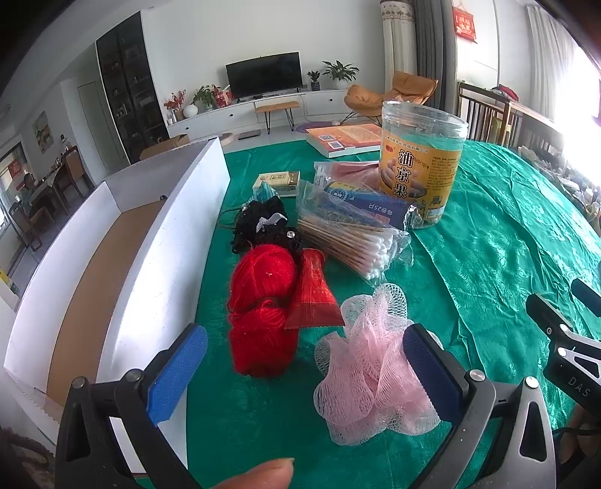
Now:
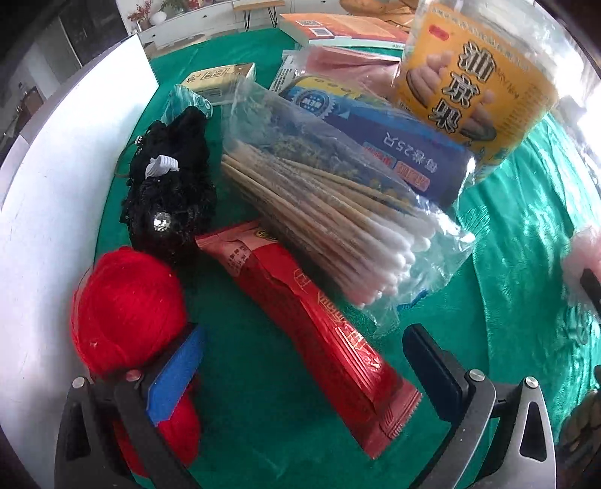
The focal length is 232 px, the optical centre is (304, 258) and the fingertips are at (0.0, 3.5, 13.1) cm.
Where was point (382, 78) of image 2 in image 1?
[372, 176]
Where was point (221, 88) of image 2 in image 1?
[282, 186]
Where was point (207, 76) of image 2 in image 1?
[273, 177]
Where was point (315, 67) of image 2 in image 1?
[336, 174]
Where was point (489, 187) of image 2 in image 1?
[444, 224]
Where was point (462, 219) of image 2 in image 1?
[423, 242]
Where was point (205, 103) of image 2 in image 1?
[277, 194]
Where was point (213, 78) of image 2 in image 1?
[277, 179]
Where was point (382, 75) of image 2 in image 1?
[372, 174]
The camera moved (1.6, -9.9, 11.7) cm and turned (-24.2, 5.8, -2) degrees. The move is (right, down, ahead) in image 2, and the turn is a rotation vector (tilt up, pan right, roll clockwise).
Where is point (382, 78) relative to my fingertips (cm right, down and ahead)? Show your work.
Match in image 1: (372, 176)
Lens distortion: too large to triangulate
Depth ≈ 13.8 cm
Right of the camera ≈ 6.4 cm
Down from the camera ≈ -14.7 cm
From the fingertips = (right, down, depth) − fingertips = (6.4, -14.7, 13.8) − (0.0, 3.5, 13.1) = (6.4, -18.2, 0.7) cm
Between the fingers? no
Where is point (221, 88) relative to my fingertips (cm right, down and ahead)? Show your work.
Match in image 1: (282, 186)
Lens distortion: too large to triangulate
Depth ≈ 15.6 cm
Right of the camera ≈ -7.4 cm
Down from the camera ≈ -15.2 cm
From the fingertips = (right, down, depth) − fingertips = (-7.4, -15.2, 15.6) − (0.0, 3.5, 13.1) = (-7.4, -18.7, 2.5) cm
Between the fingers? no
